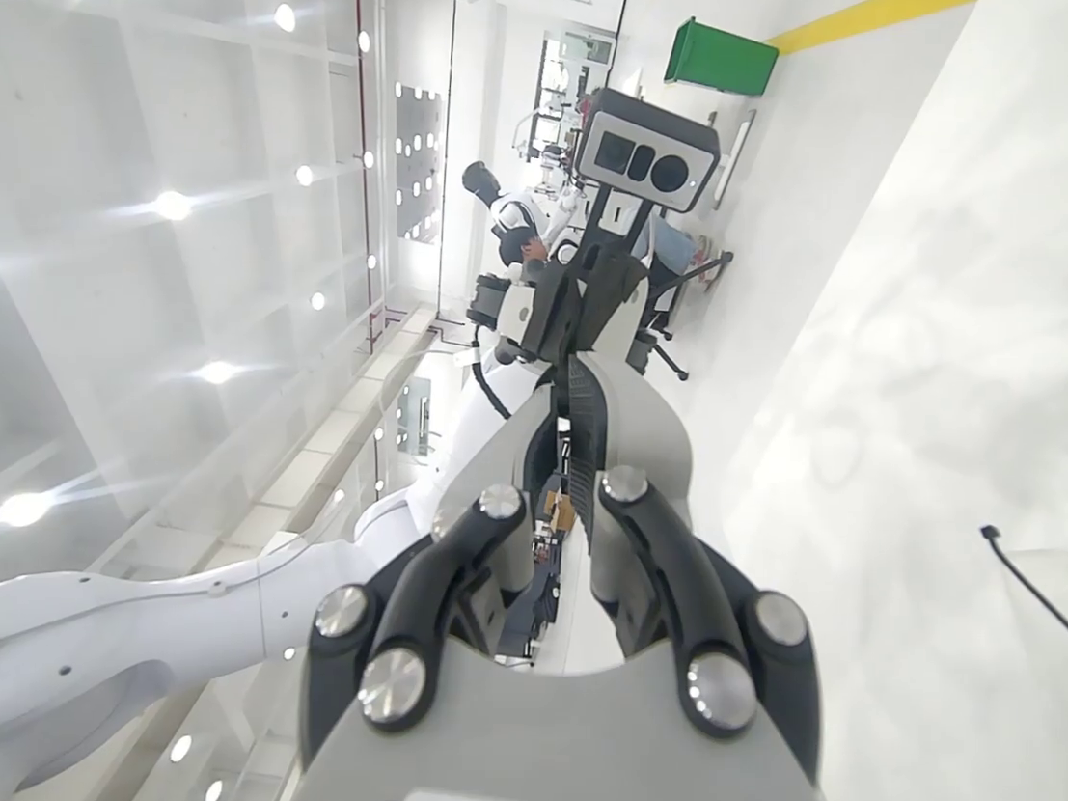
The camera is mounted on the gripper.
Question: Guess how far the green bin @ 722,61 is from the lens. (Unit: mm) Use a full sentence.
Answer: From where the picture was taken, the green bin @ 722,61 is about 2038 mm away.

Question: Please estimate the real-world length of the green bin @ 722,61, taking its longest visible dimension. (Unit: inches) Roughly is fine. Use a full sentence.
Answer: Lengthwise, the green bin @ 722,61 comes in at around 19 in.

